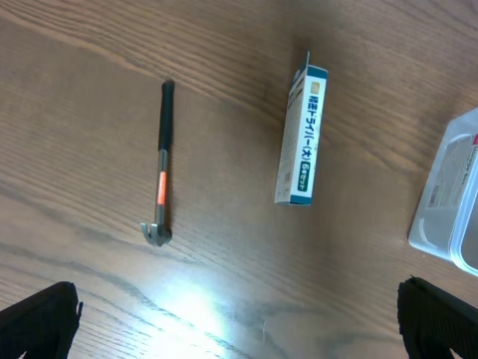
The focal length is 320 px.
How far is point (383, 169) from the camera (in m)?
0.384
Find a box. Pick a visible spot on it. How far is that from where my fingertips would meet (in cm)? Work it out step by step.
Where the fingertips would meet: at (236, 294), depth: about 9.5 cm
Box: at (304, 109), depth: about 30.7 cm
Ahead = object depth - fingertip depth = 30.7 - 9.5 = 21.2 cm
Right of the fingertips: about 6.2 cm
Down from the fingertips: about -10.1 cm
Straight-line distance = sqrt(ahead^2 + right^2 + down^2) = sqrt(21.2^2 + 6.2^2 + (-10.1)^2) = 24.3 cm
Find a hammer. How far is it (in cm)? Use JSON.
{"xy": [158, 235], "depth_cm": 31.9}
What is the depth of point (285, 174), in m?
0.336
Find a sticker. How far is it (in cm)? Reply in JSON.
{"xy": [461, 150], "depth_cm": 33.6}
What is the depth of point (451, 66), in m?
0.399
